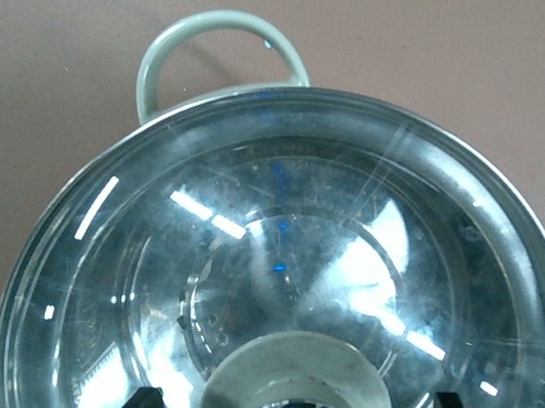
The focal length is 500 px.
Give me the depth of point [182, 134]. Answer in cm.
About 19.5 centimeters
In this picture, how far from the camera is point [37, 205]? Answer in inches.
About 13.4 inches
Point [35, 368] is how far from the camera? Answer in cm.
About 20.9 centimeters
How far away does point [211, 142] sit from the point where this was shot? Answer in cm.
About 20.1 centimeters
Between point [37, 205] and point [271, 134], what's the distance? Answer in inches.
About 8.2 inches
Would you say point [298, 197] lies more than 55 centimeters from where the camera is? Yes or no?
No
